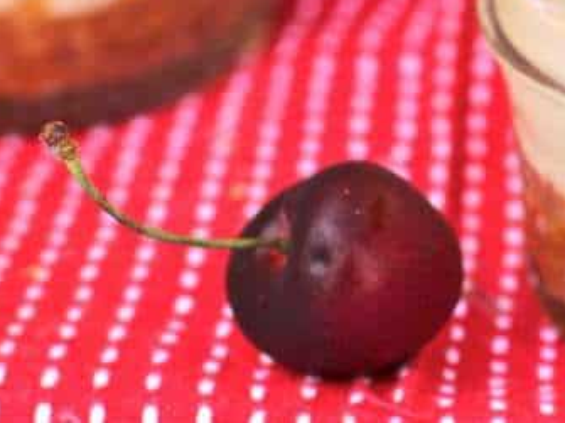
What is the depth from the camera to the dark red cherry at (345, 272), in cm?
37.0
